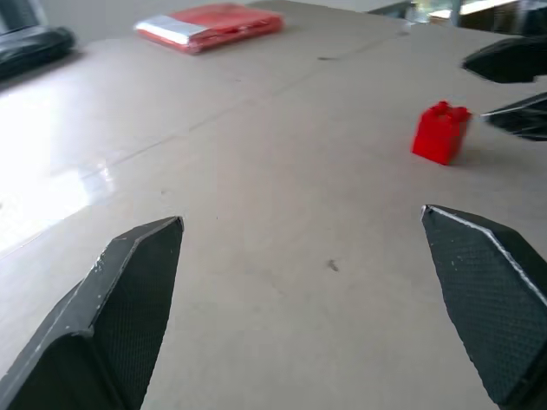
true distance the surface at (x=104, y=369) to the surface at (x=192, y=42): 540 mm
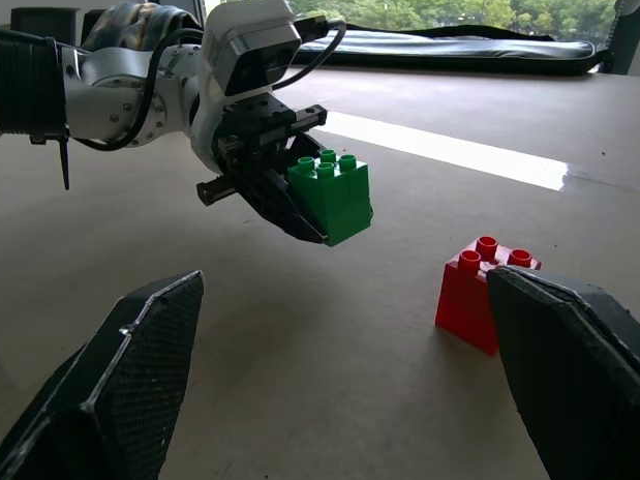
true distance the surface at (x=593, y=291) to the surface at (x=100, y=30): 1115 mm
